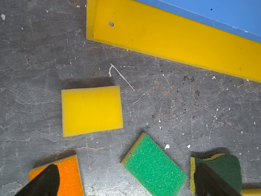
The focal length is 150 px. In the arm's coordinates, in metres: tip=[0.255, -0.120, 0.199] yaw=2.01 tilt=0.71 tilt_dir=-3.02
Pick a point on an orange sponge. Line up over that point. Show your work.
Orange sponge: at (69, 195)
Going straight down, the gripper lands at: (98, 141)
Error right in the picture ~ -0.044 m
Error up in the picture ~ -0.073 m
Picture right, in the arm's axes = (cos(yaw), sin(yaw)) = (cos(2.01), sin(2.01)) = (-0.425, 0.905)
Picture up, in the arm's axes = (-sin(yaw), cos(yaw)) = (-0.905, -0.425)
Move = error right * picture right + error up * picture up = -0.044 * (-0.425, 0.905) + (-0.073) * (-0.905, -0.425) = (0.085, -0.009) m
Target = tip + move = (0.255, -0.120) + (0.085, -0.009) = (0.340, -0.129) m
Distance to move = sqrt(0.085**2 + (-0.009)**2) = 0.085 m
Lined up to begin with (within 0.02 m)? 0.085 >= 0.02, so no
